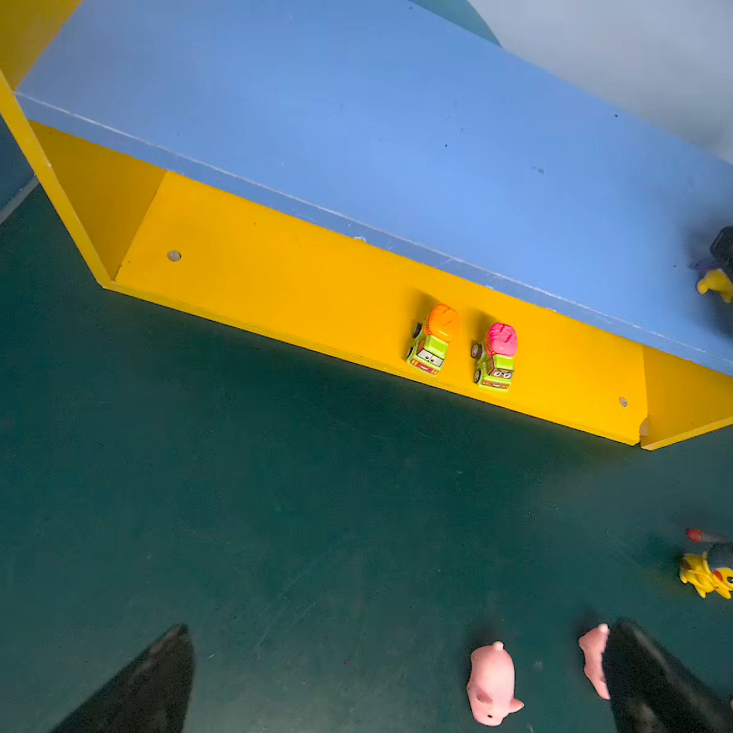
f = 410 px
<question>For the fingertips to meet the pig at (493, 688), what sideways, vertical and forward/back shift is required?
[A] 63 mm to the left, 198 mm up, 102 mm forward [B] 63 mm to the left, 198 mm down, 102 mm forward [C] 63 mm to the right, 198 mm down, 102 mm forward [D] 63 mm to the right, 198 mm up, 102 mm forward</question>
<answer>C</answer>
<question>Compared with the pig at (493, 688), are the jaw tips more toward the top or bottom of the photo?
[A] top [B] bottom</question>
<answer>A</answer>
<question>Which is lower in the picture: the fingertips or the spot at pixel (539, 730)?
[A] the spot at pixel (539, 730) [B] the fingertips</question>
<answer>A</answer>
